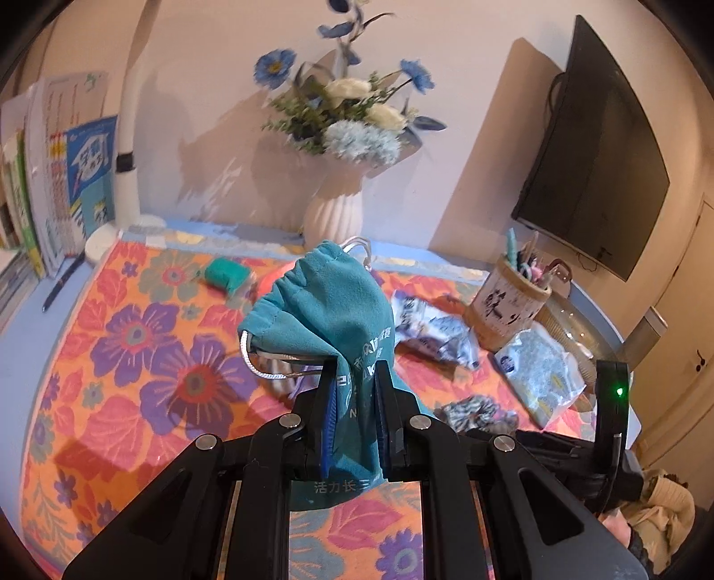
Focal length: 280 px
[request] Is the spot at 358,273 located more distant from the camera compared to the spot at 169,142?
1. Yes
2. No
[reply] 2. No
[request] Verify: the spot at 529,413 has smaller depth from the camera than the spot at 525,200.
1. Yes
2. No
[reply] 1. Yes
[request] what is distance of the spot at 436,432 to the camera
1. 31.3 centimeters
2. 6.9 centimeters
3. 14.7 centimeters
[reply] 2. 6.9 centimeters
